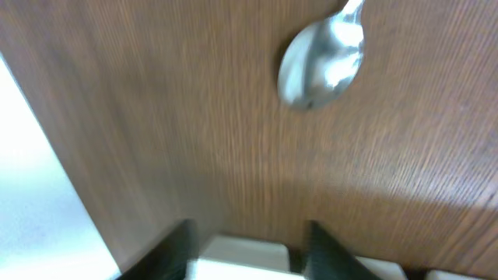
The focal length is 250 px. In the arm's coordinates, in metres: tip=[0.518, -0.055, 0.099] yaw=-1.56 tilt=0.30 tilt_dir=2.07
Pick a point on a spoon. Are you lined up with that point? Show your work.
Spoon: at (320, 64)
Where the gripper would land: (286, 111)
Gap right in the picture: about 0.018 m
Gap up in the picture: about 0.036 m
Picture right, in the arm's axes = (cos(yaw), sin(yaw)) = (cos(-1.56), sin(-1.56)) = (0.011, -1.000)
Picture up, in the arm's axes = (-sin(yaw), cos(yaw)) = (1.000, 0.011)
Move = gap right * picture right + gap up * picture up = 0.018 * (0.011, -1.000) + 0.036 * (1.000, 0.011) = (0.036, -0.018) m
New position = tip + move = (0.518, -0.055) + (0.036, -0.018) = (0.554, -0.073) m
Length of the move = sqrt(0.036^2 + (-0.018)^2) = 0.040 m
Lined up (within 0.02 m)? 0.040 >= 0.02, so no
